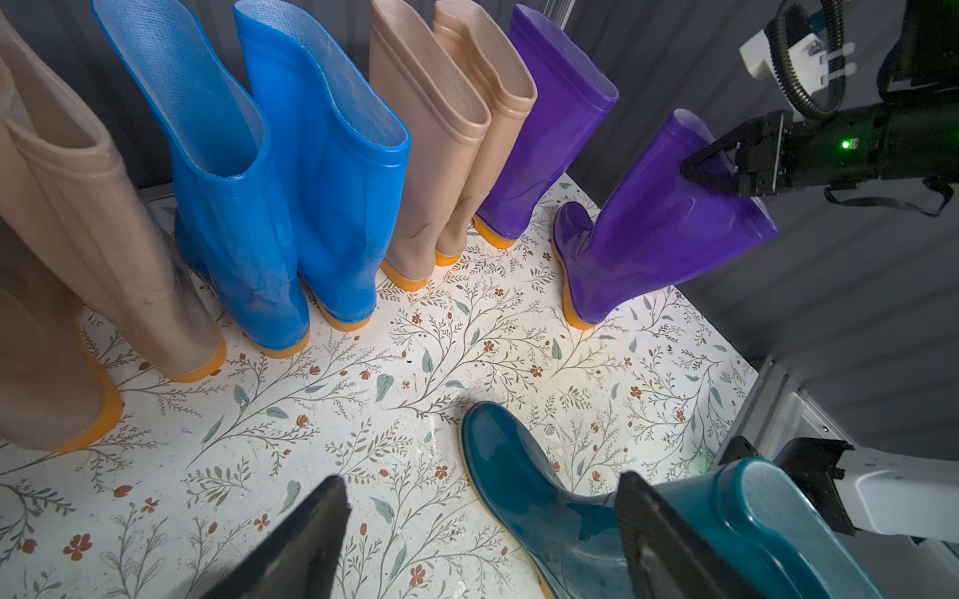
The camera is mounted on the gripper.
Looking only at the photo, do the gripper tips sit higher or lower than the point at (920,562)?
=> In the photo, the gripper tips appear higher than the point at (920,562).
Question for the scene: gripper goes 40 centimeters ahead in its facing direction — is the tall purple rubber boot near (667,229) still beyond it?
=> no
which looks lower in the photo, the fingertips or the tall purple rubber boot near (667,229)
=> In the photo, the fingertips appear lower than the tall purple rubber boot near (667,229).
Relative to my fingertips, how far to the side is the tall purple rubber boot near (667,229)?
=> For the tall purple rubber boot near (667,229): 23 centimeters to the right.
